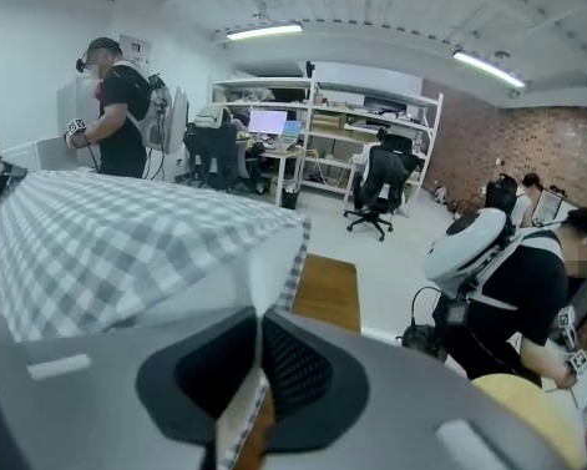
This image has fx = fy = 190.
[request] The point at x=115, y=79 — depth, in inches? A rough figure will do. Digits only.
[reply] 18
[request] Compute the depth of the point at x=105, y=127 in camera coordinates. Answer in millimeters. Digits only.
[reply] 524
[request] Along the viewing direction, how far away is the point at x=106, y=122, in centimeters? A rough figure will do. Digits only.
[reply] 51
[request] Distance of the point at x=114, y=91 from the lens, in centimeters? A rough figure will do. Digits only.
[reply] 47
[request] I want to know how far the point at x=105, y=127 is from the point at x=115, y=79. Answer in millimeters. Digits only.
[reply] 241
